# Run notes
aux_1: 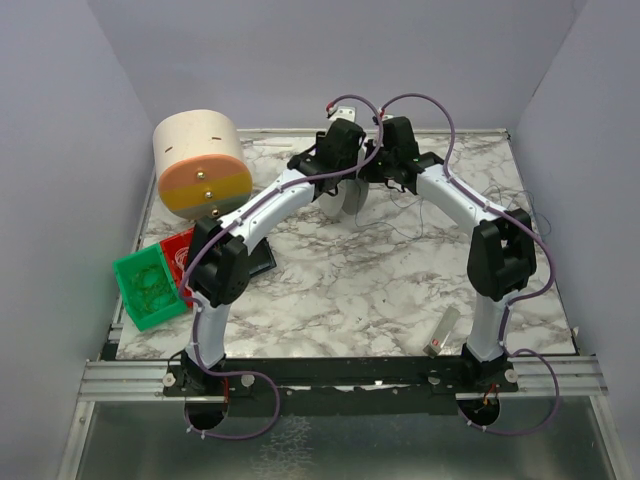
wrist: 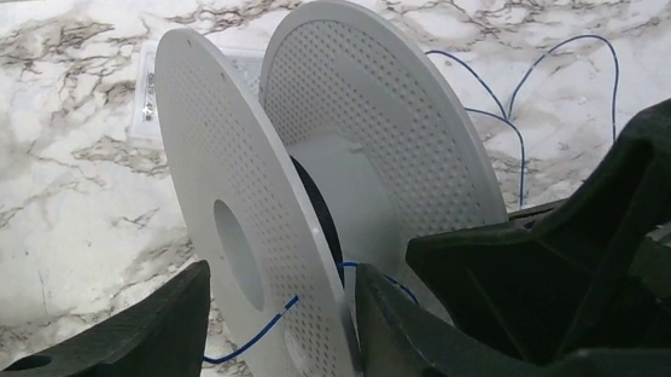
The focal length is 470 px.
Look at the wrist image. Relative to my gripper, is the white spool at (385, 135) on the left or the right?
right
